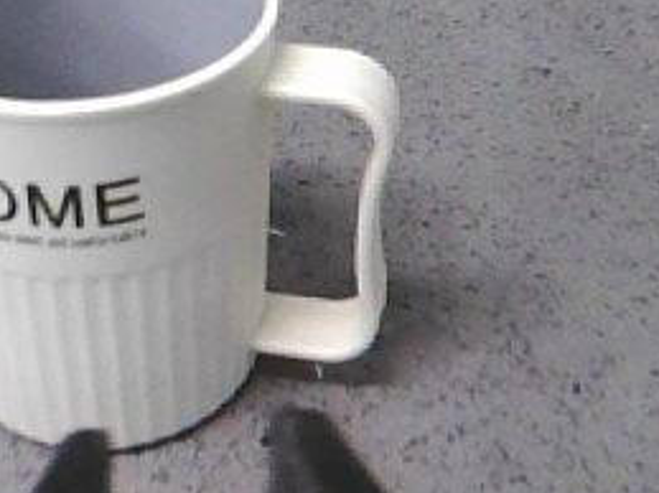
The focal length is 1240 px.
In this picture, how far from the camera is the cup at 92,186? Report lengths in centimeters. It's about 22.0 centimeters away.
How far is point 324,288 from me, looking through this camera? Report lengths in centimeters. About 31.8 centimeters.
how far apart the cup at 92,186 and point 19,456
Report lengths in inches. ~3.2 inches
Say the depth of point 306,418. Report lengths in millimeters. Approximately 116 millimeters.
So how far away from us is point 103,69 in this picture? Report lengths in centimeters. It's about 28.6 centimeters away.
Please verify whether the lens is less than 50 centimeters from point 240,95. Yes
